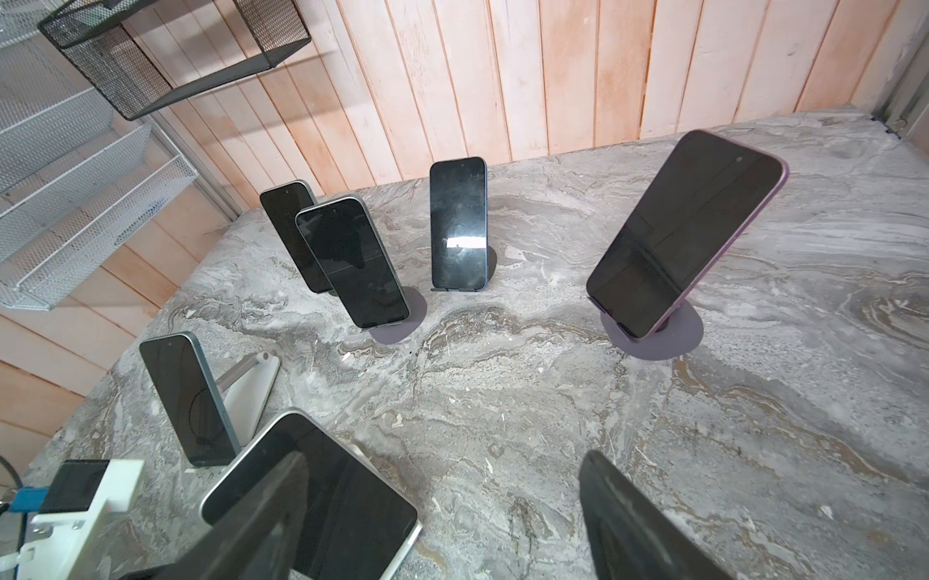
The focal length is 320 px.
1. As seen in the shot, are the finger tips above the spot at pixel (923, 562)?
Yes.
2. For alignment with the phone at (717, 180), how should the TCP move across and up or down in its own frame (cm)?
Right 19.4 centimeters / up 4.7 centimeters.
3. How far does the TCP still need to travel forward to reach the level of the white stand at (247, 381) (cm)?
27.1 centimeters.
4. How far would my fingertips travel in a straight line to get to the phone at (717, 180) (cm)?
26.0 centimeters.
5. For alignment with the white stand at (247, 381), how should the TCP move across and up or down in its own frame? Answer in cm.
Left 25.4 centimeters / down 21.4 centimeters.
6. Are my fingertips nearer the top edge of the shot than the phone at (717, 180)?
No.
